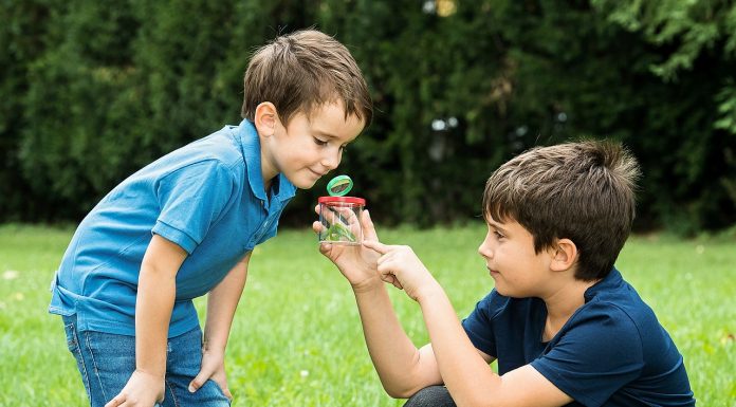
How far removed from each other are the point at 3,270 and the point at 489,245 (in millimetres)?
7453

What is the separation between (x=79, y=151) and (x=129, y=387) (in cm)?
1214

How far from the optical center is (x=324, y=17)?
12.0 m

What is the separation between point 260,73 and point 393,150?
979cm

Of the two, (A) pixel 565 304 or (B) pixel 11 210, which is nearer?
(A) pixel 565 304

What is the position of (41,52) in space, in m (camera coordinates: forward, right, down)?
(15.00, -5.13, -2.38)

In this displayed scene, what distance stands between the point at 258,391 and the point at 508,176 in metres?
1.79

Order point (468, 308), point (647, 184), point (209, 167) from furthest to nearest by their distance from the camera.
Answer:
point (647, 184), point (468, 308), point (209, 167)

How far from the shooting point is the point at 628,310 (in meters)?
2.30

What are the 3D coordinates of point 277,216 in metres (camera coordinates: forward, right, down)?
(2.77, -0.26, 0.04)

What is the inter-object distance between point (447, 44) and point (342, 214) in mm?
9270

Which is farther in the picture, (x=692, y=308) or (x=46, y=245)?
(x=46, y=245)

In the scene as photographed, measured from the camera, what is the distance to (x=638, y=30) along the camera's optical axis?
11250 mm

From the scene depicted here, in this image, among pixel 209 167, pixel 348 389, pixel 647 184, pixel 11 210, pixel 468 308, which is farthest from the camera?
pixel 11 210

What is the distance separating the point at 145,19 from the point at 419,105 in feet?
13.7

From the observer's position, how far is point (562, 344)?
231 centimetres

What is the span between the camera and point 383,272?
2475mm

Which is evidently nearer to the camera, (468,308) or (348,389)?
(348,389)

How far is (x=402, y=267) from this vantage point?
2438mm

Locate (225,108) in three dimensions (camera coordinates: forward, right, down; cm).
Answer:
(1288, -192, -128)

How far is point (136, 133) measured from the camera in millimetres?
13492

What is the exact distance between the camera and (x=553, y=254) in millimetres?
2418

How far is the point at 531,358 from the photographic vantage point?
2559 mm
